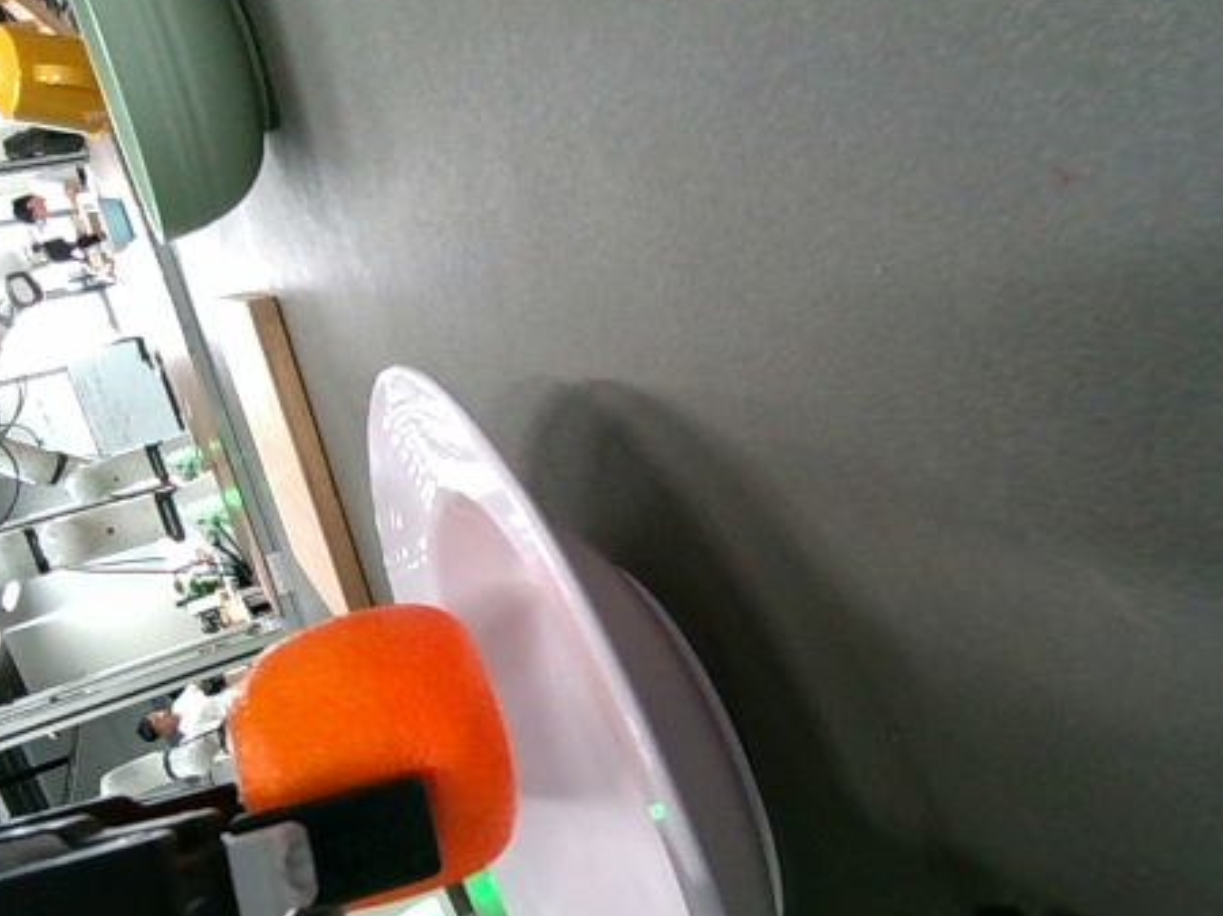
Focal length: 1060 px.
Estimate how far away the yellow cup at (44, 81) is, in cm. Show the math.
Real span ≈ 6.5 cm
Edge pixels: (38, 122), (52, 36)
Apparent span = √((52 − 38)² + (122 − 36)²) = 87 px
Distance from the camera = focal length × real span / apparent span = 1060 × 6.5 / 87 = 79.2 cm
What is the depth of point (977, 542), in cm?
13.0
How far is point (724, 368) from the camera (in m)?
0.17
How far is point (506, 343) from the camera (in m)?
0.27
